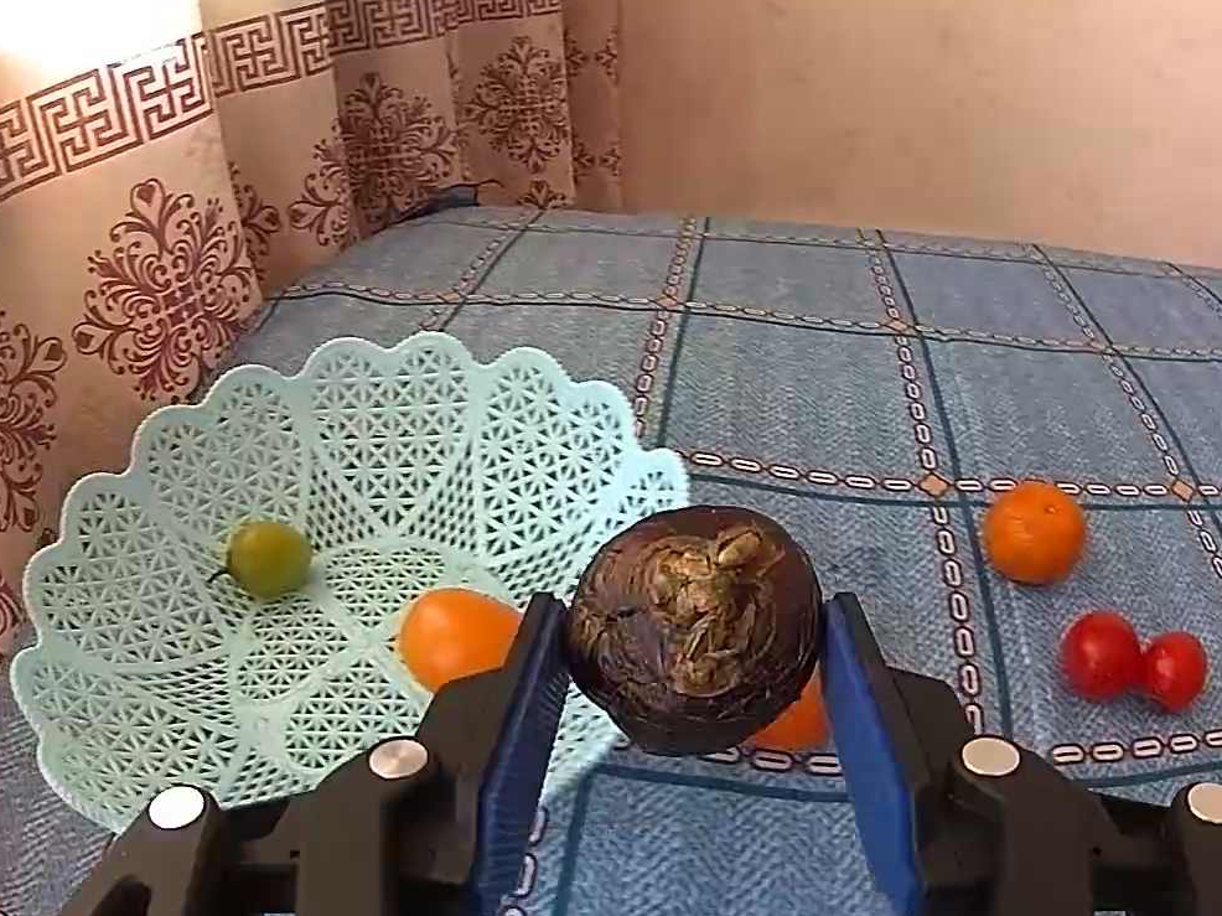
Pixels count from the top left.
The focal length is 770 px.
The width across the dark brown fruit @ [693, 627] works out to 4 cm.
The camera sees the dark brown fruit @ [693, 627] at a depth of 10 cm.
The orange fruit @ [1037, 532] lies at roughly 25 cm from the camera.
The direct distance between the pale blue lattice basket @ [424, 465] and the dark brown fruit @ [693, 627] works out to 21 cm.
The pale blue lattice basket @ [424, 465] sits 29 cm from the camera.
